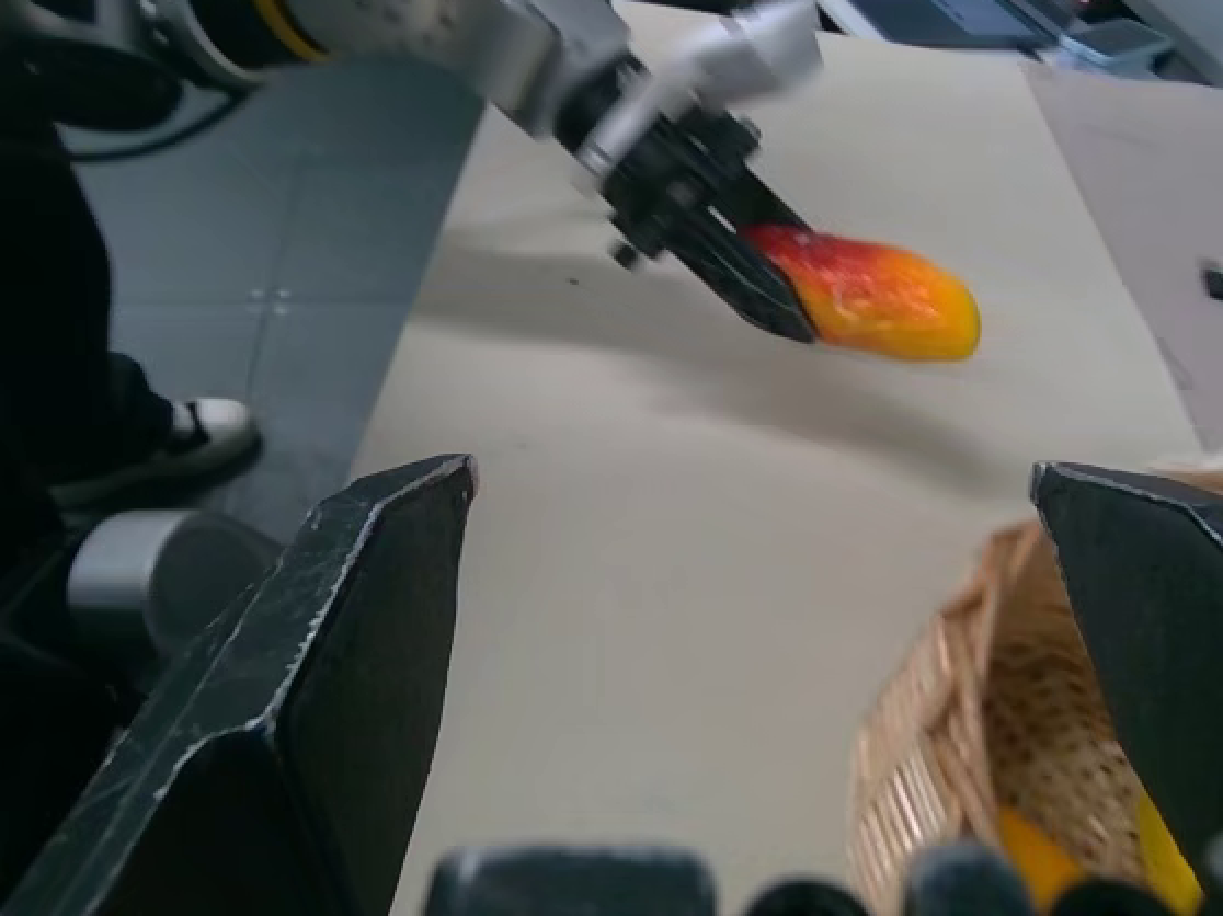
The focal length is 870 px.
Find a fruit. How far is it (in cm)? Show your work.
Location: (873, 296)
Opposite edges: (848, 347), (870, 244)
Apparent size = sqrt((870 - 848)^2 + (347 - 244)^2) = 105 px
Real size: about 4.3 cm
Depth = focal length * real size / apparent size = 870 * 4.3 / 105 = 35.6 cm
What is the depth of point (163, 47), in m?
0.338
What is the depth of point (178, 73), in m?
0.349
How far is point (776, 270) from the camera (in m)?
0.349
